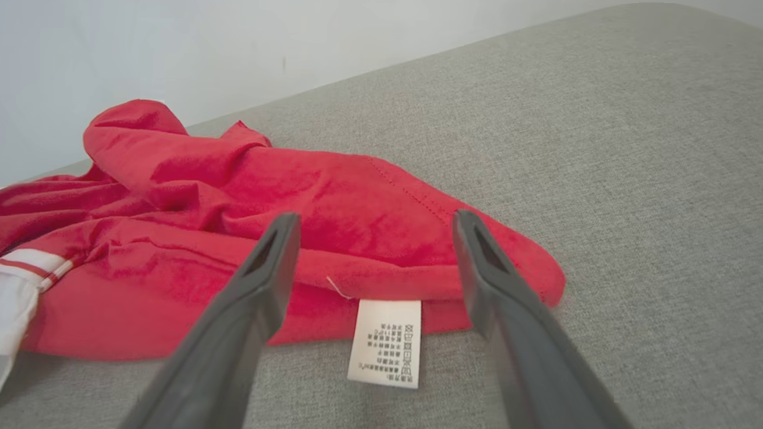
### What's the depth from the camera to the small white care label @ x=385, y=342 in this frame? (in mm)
approximately 152 millimeters

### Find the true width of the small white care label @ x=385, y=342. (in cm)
approximately 2.7 centimeters

